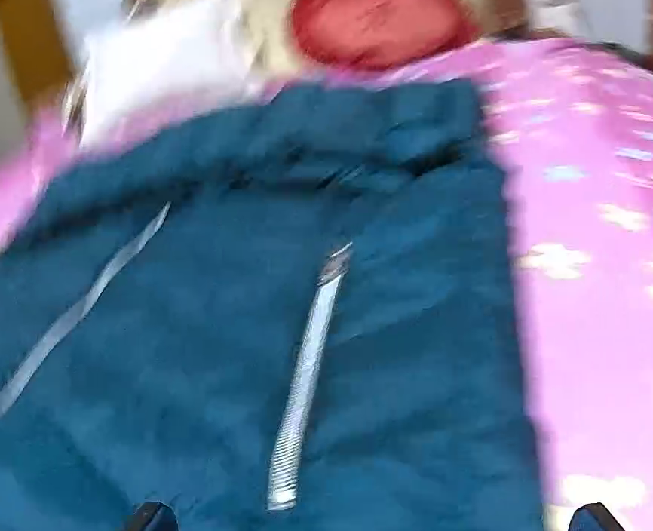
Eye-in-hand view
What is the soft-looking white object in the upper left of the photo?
A pillow

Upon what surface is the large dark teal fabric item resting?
A bed with a pink patterned cover

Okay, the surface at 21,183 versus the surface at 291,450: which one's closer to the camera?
It's the surface at 291,450.

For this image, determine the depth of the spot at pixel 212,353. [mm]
I'd say 215 mm.

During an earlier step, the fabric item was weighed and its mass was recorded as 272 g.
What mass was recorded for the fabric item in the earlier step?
272 g

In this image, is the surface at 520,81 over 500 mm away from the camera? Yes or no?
yes

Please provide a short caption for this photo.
A dark teal fabric item with silvery strips lies on a pink patterned bed cover.

